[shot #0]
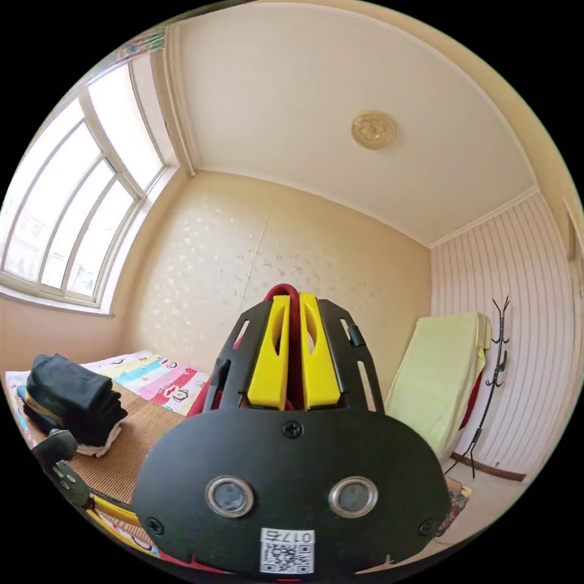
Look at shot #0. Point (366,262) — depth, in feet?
5.7
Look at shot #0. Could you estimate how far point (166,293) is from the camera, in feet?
5.1
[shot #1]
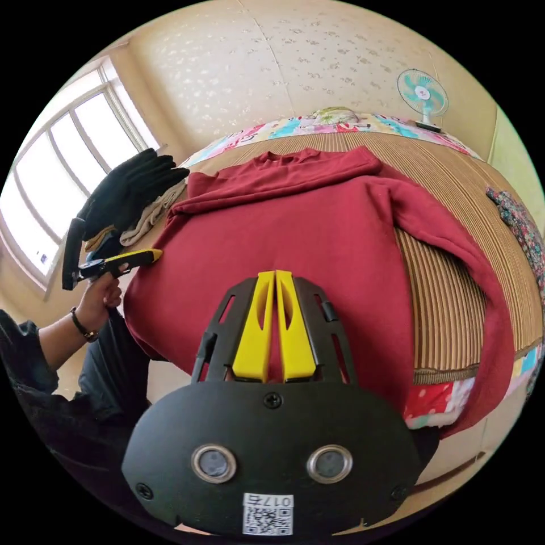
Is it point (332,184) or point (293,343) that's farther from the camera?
point (332,184)
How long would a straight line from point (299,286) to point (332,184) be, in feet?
0.7
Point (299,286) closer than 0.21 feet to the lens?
No
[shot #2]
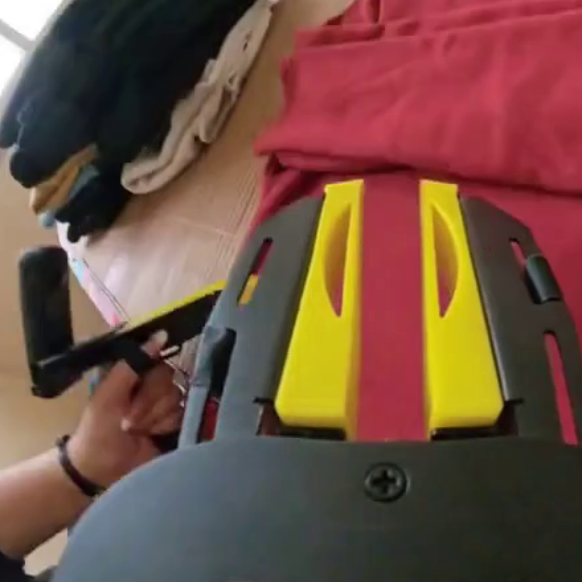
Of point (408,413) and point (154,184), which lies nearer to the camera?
point (408,413)
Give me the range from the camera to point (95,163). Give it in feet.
1.6
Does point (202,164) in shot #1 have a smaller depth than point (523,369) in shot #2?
No
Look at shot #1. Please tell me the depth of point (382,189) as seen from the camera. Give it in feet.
0.6
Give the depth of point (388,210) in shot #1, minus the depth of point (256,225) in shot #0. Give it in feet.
-4.9
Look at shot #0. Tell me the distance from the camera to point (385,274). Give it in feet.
5.8
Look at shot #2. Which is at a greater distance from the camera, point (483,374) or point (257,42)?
point (257,42)
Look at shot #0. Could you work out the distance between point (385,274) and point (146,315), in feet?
8.9
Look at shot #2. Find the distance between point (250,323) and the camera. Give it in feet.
0.3
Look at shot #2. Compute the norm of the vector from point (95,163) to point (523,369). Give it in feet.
1.9
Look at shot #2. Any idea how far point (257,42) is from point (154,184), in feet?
0.8
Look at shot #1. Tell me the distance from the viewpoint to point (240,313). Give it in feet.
0.3
